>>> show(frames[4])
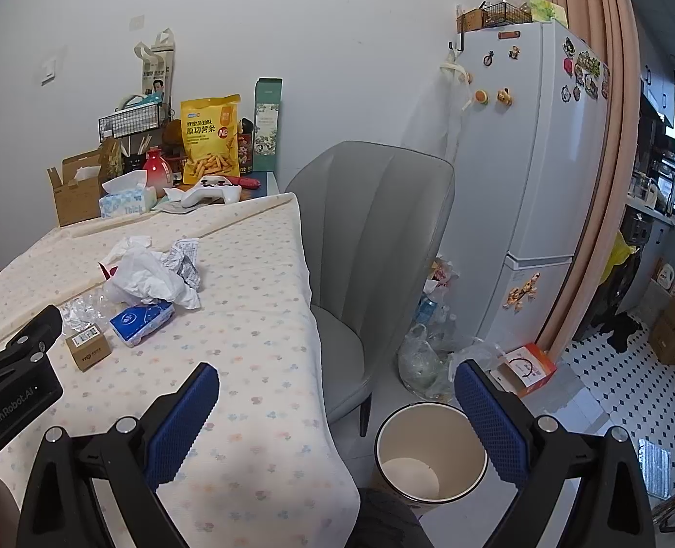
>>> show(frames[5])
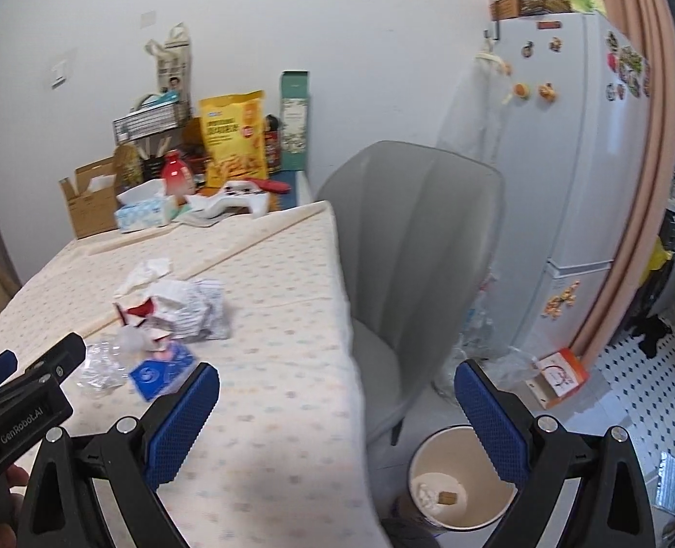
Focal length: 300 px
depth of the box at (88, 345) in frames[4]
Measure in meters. 0.222
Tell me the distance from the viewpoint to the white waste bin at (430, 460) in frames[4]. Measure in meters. 0.658
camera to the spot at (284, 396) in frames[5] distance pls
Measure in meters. 0.268
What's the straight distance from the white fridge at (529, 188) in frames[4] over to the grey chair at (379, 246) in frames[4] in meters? 0.578
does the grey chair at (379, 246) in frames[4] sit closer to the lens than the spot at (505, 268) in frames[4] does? yes
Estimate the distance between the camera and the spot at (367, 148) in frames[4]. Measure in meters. 0.735
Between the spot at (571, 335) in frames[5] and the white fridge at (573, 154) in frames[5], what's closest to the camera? white fridge at (573, 154) in frames[5]
